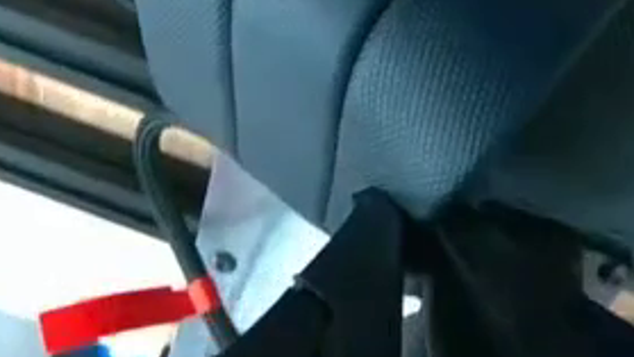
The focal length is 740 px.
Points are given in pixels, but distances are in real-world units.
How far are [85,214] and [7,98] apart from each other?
0.141ft

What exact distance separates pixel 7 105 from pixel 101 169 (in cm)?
3.5

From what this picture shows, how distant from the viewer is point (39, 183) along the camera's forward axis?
0.231 metres

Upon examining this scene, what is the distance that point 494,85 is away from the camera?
0.098m

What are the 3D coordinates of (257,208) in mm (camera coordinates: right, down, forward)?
(-16, 8, 208)

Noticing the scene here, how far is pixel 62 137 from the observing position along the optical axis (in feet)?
0.751

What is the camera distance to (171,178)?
225 mm

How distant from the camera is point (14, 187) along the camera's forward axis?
234mm

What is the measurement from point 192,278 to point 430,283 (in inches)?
5.21

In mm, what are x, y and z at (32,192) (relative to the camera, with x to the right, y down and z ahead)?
(-88, 4, 233)

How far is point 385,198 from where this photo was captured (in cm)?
10.5

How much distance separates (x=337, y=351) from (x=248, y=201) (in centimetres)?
14.6

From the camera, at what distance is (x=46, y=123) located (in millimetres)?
228

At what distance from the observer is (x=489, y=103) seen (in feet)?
0.322
